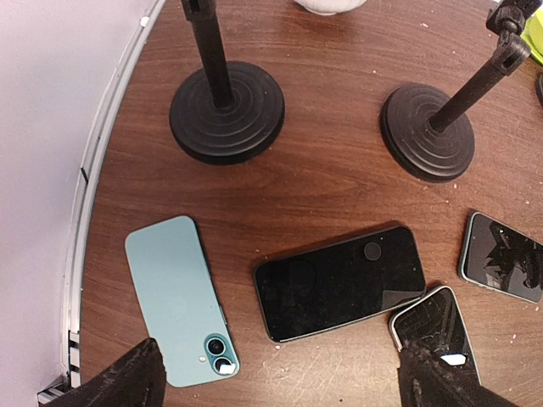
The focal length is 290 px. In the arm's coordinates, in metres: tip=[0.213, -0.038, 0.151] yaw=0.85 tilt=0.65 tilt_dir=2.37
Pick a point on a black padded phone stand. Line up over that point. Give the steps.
Black padded phone stand: at (226, 110)
Going straight down, the gripper lands at: (275, 312)
Offset right in the picture ~ -0.046 m
Offset up in the picture ~ 0.175 m
Picture right, in the arm's axes = (cos(yaw), sin(yaw)) = (cos(0.85), sin(0.85)) = (0.660, 0.751)
Picture up, in the arm's axes = (-sin(yaw), cos(yaw)) = (-0.751, 0.660)
Move = offset right * picture right + offset up * picture up = -0.046 * (0.660, 0.751) + 0.175 * (-0.751, 0.660) = (-0.162, 0.081) m
Goal = tip + move = (0.213, -0.038) + (-0.162, 0.081) = (0.051, 0.043) m
Length of the move = sqrt((-0.162)**2 + 0.081**2) = 0.181 m
Lined up to begin with (within 0.02 m)? 0.181 >= 0.02, so no
